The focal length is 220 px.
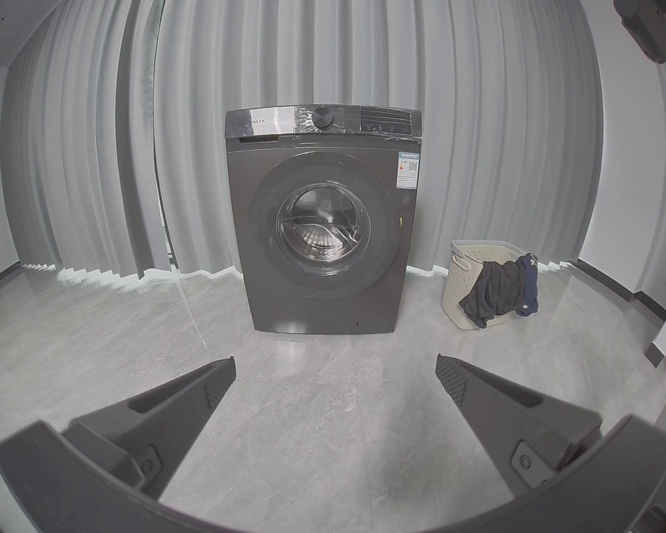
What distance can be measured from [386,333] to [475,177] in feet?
3.676

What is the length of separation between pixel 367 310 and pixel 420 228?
73.8cm

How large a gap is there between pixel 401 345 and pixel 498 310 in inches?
17.17

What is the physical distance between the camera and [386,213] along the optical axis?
617 mm

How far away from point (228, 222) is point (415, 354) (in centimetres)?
116.6

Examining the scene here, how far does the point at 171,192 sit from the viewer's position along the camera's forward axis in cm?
104.3

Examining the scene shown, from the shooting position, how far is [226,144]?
546mm

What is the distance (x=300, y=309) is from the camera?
81.9cm

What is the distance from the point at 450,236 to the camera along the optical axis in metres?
1.282

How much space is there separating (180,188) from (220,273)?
600 mm

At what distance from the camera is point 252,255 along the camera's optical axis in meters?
0.713

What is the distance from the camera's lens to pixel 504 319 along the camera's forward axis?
0.886 metres

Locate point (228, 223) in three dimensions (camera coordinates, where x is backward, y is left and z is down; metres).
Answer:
(-1.162, 0.612, -0.245)

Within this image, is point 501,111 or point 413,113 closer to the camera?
point 413,113

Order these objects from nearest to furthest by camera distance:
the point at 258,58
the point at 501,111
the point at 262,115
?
1. the point at 262,115
2. the point at 258,58
3. the point at 501,111

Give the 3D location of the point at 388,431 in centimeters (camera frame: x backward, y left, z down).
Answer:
(-53.4, -16.2, 48.5)

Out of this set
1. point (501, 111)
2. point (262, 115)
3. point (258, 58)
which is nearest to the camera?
point (262, 115)

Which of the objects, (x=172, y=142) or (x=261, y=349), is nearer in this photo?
(x=261, y=349)

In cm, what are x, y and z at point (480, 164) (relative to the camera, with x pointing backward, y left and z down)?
(-110.3, -93.7, -63.1)

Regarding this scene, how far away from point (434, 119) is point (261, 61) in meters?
0.981

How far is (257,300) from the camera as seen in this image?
80.1 cm

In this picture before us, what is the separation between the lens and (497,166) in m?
1.054

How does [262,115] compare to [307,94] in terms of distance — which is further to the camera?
[307,94]
